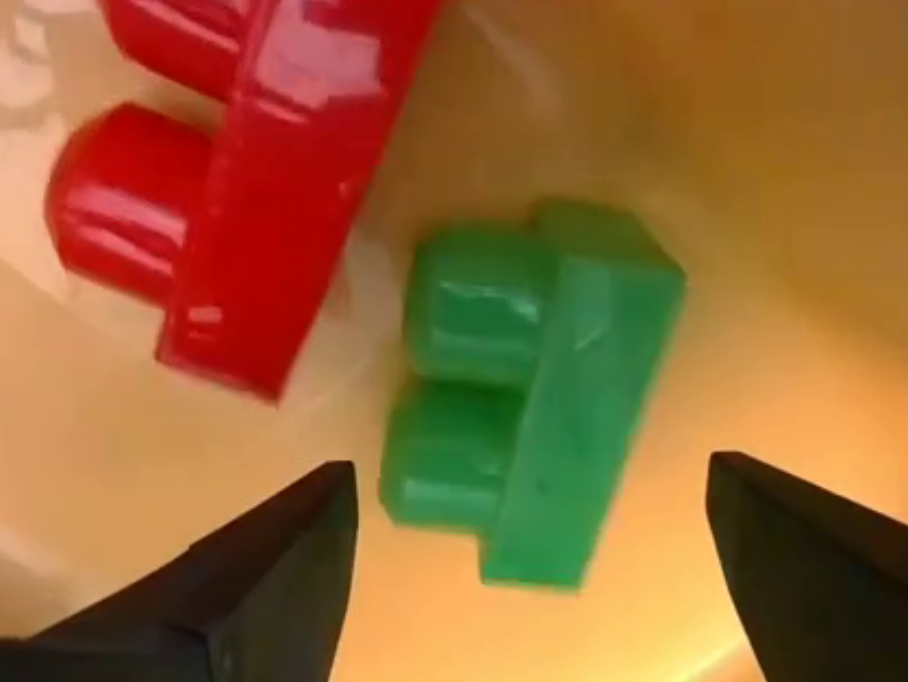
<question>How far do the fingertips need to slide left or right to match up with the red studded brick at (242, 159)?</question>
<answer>left by 36 mm</answer>
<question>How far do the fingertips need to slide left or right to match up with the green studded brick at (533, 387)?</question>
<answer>right by 2 mm</answer>
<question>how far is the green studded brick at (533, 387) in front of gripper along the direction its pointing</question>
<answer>approx. 7 mm</answer>
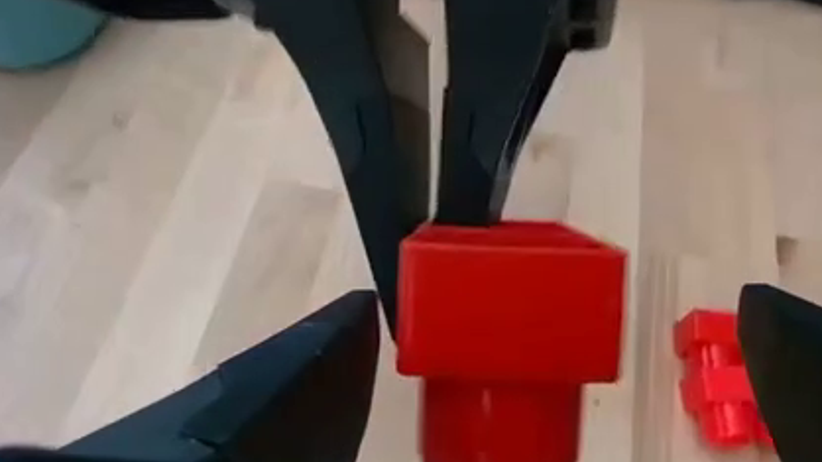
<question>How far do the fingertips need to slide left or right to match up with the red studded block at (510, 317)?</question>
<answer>left by 8 mm</answer>
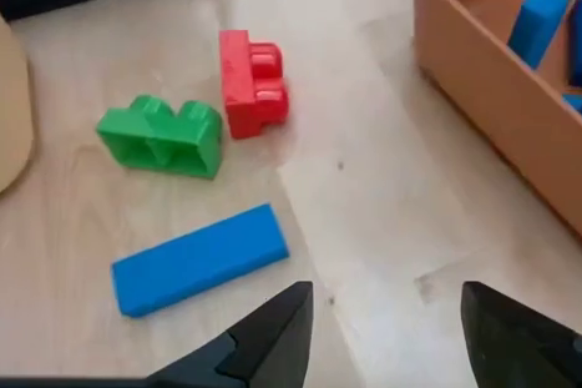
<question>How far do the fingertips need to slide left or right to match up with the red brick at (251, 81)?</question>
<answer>left by 70 mm</answer>
